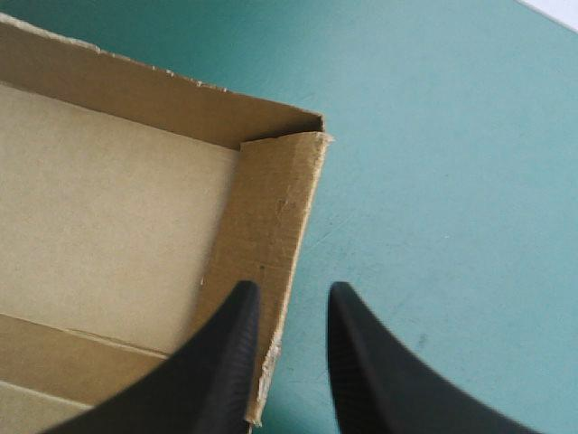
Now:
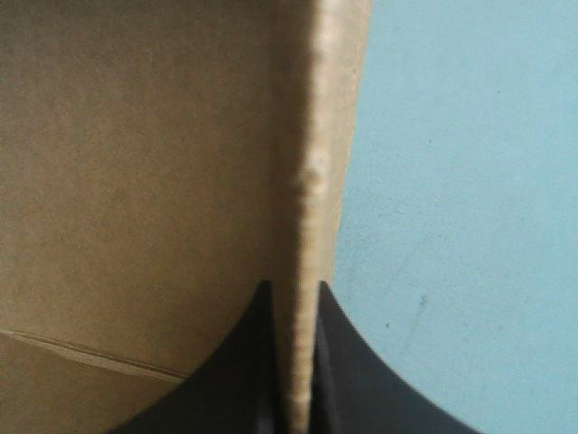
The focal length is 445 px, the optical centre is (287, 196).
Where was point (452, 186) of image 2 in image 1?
[466, 223]
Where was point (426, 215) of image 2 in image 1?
[435, 250]
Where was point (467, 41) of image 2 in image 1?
[498, 73]
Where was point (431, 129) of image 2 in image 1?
[451, 161]
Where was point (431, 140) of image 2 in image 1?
[449, 173]
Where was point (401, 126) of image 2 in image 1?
[420, 154]
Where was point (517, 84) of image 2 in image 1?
[545, 125]
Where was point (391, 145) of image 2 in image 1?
[408, 172]
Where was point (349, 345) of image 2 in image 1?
on the gripper
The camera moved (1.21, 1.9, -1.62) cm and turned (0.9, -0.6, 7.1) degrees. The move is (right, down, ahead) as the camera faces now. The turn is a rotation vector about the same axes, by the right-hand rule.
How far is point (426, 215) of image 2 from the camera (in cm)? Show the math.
In image 1: (435, 250)
Lens distortion: small
Corrected for the turn = (435, 250) rotated by (-0.9, 0.6, -7.1) degrees = (446, 238)
Disparity in y = 238 - 215 = 23 px
Pixels from centre = 238 - 196 = 42 px
Depth = (focal length * move down - pixels from centre * move ahead) / disparity = (445 * 1.9 - 42 * (-1.62)) / 23 = (845.5 - (-68.04)) / 23 = 913.54 / 23 = 39.7 cm
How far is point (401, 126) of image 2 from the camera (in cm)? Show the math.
In image 1: (420, 154)
Lens distortion: small
Corrected for the turn = (420, 154) rotated by (-0.9, 0.6, -7.1) degrees = (419, 144)
Disparity in x = 419 - 401 = 18 px
Pixels from centre = 419 - 287 = 132 px
Depth = (focal length * move right - pixels from centre * move ahead) / disparity = (445 * 1.21 - 132 * (-1.62)) / 18 = (538.45 - (-213.84)) / 18 = 752.29 / 18 = 41.8 cm
